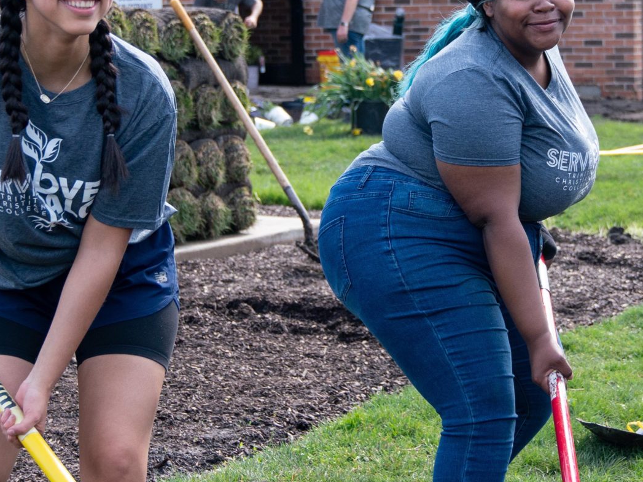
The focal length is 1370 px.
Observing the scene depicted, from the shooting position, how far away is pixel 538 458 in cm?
479

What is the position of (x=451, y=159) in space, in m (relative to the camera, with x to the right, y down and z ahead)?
(0.30, -0.19, 3.13)

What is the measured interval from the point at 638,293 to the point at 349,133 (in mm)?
6588

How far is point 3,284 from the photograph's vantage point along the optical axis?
10.6ft

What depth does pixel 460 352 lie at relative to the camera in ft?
10.6

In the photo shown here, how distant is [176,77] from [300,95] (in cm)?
886

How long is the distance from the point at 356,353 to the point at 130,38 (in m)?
2.70

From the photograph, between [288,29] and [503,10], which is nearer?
[503,10]

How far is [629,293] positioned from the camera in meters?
7.38

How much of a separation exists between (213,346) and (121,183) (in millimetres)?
3517

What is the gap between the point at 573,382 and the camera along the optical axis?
225 inches

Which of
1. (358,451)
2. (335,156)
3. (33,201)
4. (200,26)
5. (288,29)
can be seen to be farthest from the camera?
(288,29)

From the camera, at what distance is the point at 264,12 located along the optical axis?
19.3 m

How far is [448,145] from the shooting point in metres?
3.12

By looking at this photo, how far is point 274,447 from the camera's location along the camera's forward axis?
513 centimetres

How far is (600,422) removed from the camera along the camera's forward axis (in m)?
5.19

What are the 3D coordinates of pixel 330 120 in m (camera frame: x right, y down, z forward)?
(0.10, -1.28, 14.57)

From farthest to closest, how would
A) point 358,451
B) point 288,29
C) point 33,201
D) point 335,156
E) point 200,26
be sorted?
1. point 288,29
2. point 335,156
3. point 200,26
4. point 358,451
5. point 33,201

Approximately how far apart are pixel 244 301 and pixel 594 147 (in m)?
3.97

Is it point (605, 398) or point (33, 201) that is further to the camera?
point (605, 398)

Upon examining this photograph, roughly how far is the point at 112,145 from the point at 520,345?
46.8 inches

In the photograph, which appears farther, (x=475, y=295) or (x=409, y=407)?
(x=409, y=407)

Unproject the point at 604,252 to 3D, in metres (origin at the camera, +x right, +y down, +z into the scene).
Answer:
(1.75, 0.07, 8.36)
